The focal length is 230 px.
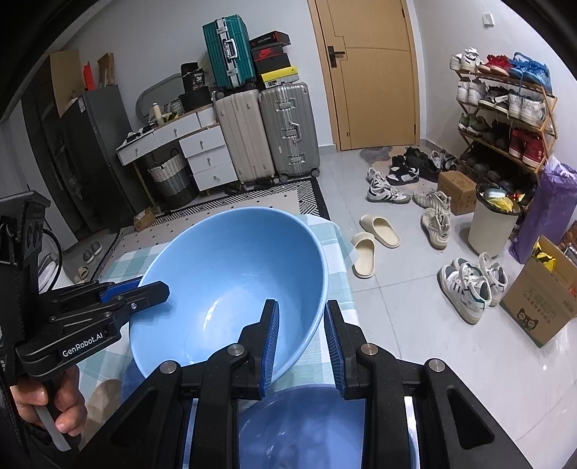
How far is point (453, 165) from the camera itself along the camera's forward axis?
143.4 centimetres

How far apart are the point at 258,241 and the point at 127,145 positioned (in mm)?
2185

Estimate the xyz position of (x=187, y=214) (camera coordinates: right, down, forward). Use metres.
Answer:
(-0.905, -0.188, 1.877)

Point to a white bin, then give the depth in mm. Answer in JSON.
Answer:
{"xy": [490, 221], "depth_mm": 768}

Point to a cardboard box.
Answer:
(547,302)

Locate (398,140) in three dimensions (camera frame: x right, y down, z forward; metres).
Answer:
(1.282, -1.132, 2.259)

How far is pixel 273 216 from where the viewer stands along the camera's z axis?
0.214 meters

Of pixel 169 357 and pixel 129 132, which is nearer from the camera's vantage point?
pixel 169 357

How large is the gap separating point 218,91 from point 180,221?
1.166 meters

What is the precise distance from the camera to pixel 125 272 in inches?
22.52

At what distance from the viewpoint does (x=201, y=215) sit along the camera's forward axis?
1.802m

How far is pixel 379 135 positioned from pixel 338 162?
2.301 ft

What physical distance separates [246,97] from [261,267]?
5.563 ft

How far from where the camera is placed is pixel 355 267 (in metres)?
1.034

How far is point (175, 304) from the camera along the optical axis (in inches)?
7.72

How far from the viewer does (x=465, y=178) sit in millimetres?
1164

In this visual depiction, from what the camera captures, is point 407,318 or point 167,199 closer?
point 407,318

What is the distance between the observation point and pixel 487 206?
2.448 ft

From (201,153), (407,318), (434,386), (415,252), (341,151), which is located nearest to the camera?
(434,386)
